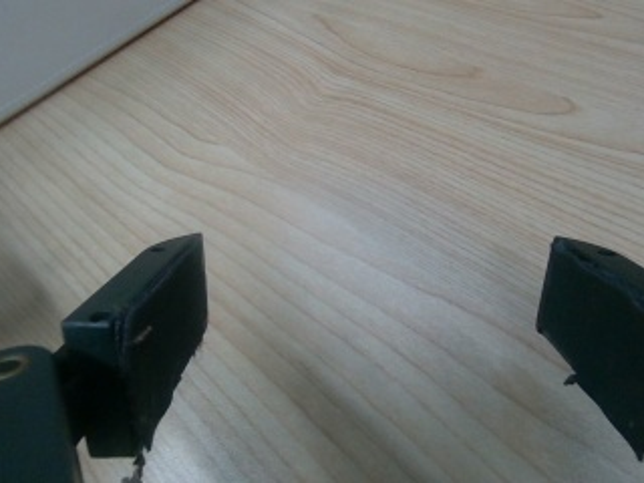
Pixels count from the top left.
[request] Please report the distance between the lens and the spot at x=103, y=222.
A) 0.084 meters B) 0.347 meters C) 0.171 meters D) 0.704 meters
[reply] C) 0.171 meters
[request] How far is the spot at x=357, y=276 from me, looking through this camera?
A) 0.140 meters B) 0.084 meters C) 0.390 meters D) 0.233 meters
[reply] A) 0.140 meters
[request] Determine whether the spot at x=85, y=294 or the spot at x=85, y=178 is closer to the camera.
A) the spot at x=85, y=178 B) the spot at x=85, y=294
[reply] B) the spot at x=85, y=294
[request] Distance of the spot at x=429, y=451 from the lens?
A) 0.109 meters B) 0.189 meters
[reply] A) 0.109 meters
